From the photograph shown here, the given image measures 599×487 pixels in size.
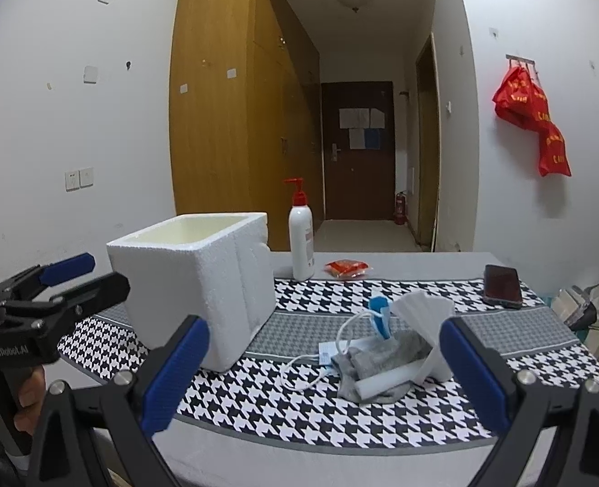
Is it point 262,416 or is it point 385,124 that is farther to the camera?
point 385,124

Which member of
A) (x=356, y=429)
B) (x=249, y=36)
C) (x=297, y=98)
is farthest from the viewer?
(x=297, y=98)

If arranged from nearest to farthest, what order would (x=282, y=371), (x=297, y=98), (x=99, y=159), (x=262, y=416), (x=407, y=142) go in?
(x=262, y=416)
(x=282, y=371)
(x=99, y=159)
(x=297, y=98)
(x=407, y=142)

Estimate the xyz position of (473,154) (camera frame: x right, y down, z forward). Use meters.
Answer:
(0.928, -0.479, 1.224)

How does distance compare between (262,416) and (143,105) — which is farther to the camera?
(143,105)

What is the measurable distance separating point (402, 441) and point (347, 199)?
3.955 metres

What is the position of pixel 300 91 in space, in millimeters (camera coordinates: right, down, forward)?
(-19, -1576, 2598)

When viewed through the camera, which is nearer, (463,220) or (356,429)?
(356,429)

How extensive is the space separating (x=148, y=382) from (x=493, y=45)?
173.7 cm

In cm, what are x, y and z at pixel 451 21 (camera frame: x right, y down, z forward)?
(92.1, -141.0, 113.3)

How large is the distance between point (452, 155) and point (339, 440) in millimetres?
1874

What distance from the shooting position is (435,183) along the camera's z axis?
8.409 feet

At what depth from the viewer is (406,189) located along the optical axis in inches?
142.48

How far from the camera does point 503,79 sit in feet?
3.161

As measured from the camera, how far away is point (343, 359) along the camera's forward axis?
1.005 ft

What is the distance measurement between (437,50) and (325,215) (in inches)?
114.29

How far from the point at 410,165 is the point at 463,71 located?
2.126m

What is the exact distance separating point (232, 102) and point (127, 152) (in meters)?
0.683

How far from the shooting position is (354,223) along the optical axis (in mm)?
3849

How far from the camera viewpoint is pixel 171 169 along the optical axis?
1.698 metres

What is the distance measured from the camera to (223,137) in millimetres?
1552

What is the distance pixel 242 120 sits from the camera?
1.494m

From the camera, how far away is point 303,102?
2.740m
